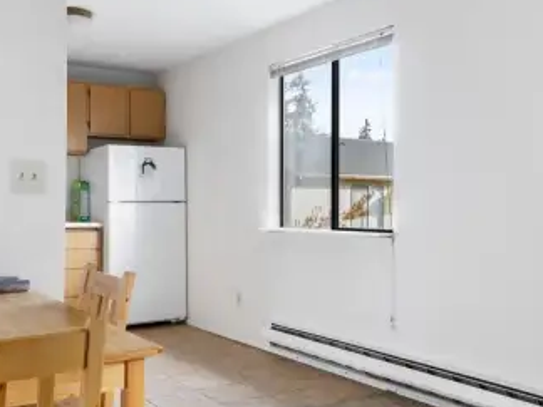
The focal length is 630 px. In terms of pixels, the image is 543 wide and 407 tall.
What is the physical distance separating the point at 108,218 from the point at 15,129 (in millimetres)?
2943

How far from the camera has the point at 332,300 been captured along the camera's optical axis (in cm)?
412

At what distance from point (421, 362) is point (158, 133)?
3.46 metres

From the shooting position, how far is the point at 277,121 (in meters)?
4.72

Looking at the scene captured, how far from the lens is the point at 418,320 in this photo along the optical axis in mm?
3543

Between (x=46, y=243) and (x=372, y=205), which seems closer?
(x=46, y=243)

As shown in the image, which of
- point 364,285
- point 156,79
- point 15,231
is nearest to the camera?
point 15,231

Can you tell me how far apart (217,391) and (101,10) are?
2597 mm

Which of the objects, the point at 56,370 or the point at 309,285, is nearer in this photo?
the point at 56,370

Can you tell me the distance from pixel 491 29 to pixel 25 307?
8.25ft

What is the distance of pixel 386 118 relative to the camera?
3932mm

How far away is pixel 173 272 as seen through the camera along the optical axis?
5651 millimetres

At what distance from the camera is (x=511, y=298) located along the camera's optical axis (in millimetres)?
3075

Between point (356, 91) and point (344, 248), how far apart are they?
104 cm

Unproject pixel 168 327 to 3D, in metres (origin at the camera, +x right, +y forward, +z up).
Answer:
(-0.93, 5.60, -1.11)

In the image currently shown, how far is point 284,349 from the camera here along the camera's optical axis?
14.8ft

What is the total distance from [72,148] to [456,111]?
3.48 meters

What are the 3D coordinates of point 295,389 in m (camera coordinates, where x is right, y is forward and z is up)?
(0.14, 3.73, -1.10)

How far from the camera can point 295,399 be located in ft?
11.6

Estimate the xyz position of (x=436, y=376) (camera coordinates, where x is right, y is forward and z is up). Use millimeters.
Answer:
(880, 3420, -926)

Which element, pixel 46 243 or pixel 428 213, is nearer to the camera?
pixel 46 243

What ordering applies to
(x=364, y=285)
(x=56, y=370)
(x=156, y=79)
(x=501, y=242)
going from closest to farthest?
(x=56, y=370) → (x=501, y=242) → (x=364, y=285) → (x=156, y=79)

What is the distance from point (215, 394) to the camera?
361 centimetres
